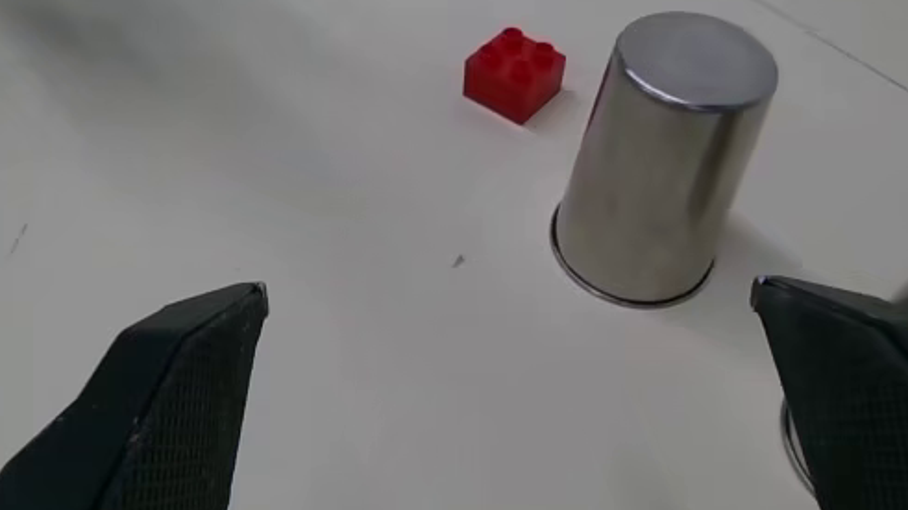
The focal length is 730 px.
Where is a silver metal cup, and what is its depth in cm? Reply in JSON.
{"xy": [688, 89], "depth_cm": 19.6}
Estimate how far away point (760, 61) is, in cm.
20.4
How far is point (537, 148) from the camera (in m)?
0.29
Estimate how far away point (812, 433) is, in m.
0.09
